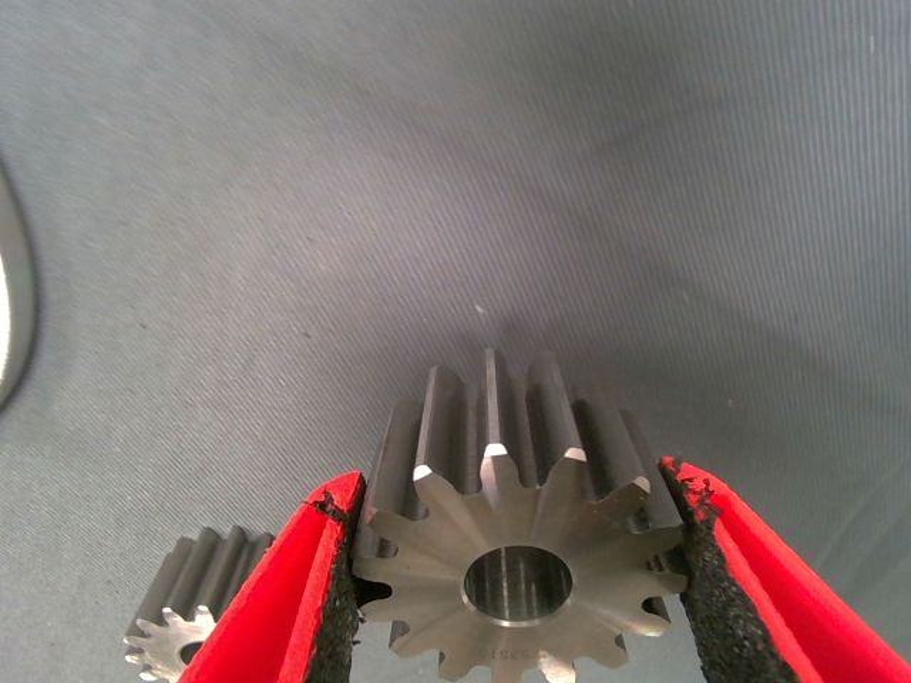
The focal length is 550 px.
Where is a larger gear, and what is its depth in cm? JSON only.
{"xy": [520, 569], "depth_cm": 8.5}
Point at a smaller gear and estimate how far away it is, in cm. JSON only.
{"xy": [192, 625], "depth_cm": 13.2}
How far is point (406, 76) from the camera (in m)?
0.091
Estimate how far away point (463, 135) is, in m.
0.096
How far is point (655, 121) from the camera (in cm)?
9.4
